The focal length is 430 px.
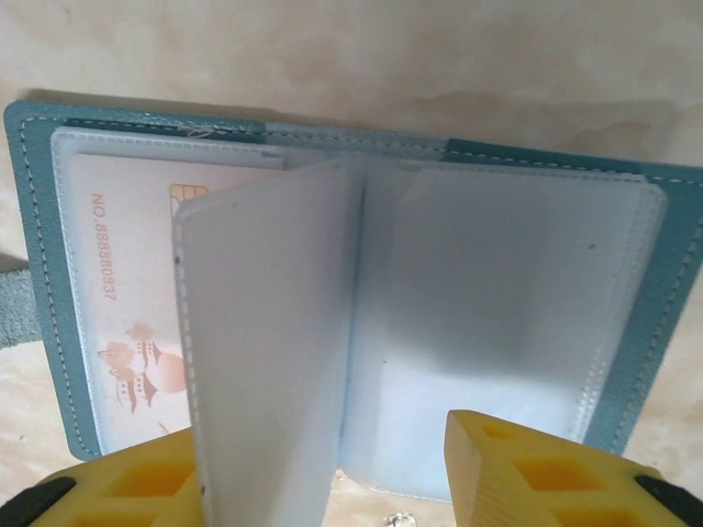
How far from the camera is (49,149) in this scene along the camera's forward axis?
0.096 meters

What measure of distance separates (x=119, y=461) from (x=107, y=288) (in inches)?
1.98

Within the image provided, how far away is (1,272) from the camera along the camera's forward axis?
0.354 ft

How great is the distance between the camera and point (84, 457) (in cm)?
13.0

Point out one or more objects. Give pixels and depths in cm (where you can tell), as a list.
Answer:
- pale credit card (126, 331): 10.9 cm
- clear sleeve leaf (269, 351)

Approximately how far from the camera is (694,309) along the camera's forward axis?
123 millimetres

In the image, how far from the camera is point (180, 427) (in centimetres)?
12.1

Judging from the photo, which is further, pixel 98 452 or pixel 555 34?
pixel 98 452

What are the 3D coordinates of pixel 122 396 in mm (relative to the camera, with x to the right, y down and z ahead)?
(-63, 35, 117)

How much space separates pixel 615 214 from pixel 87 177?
116mm

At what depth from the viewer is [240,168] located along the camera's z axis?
0.315 ft

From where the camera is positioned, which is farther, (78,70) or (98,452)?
(98,452)

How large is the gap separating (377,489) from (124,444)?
0.249ft

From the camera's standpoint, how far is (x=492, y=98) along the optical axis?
0.329ft

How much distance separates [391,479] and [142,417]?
2.93 inches

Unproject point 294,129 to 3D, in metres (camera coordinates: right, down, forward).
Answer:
(-0.013, -0.032, 0.099)

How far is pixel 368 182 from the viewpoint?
9.8cm
